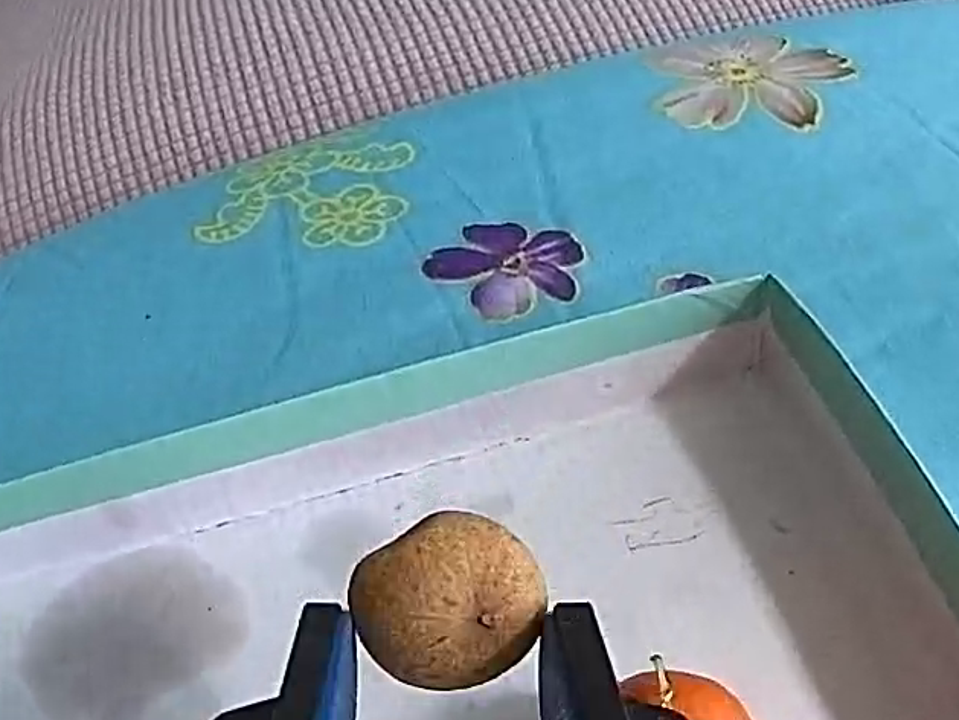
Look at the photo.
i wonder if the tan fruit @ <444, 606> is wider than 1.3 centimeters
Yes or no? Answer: Yes
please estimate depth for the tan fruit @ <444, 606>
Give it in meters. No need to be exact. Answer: 0.12
